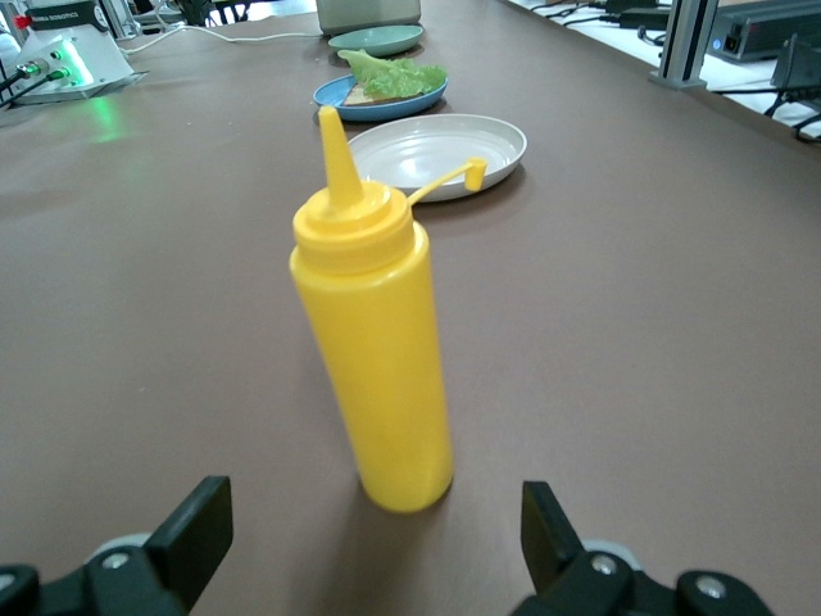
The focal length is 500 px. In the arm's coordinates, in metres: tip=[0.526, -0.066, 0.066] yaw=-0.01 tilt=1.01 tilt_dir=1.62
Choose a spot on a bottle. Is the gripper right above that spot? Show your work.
Bottle: pixel (361, 257)
Going straight down, the gripper lands at: (406, 586)
Gap right in the image ≈ 0.003 m
Gap up in the image ≈ 0.036 m
Image right, in the arm's axes = (cos(yaw), sin(yaw)) = (cos(-0.01), sin(-0.01)) = (1.000, -0.010)
Image up, in the arm's axes = (-sin(yaw), cos(yaw)) = (0.010, 1.000)
Move = gap right × image right + gap up × image up = 0.003 × (1.000, -0.010) + 0.036 × (0.010, 1.000) = (0.003, 0.036) m
Target = tip + move = (0.526, -0.066) + (0.003, 0.036) = (0.529, -0.030) m
Distance to move = √(0.003² + 0.036²) = 0.036 m
Lined up (within 0.02 m)? 0.036 ≥ 0.02, so no
